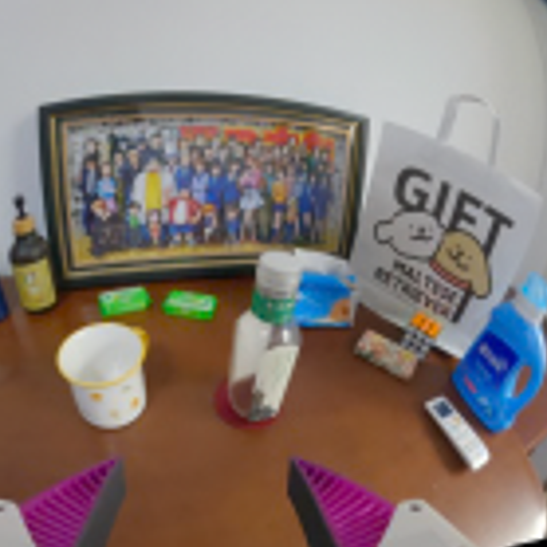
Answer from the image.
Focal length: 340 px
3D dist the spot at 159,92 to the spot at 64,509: 22 inches
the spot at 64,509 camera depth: 3 inches
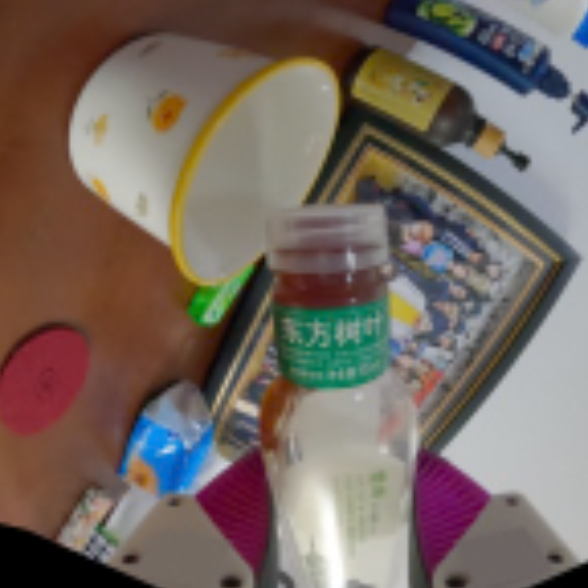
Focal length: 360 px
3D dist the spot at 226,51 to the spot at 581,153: 20 inches
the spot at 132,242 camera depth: 8 inches
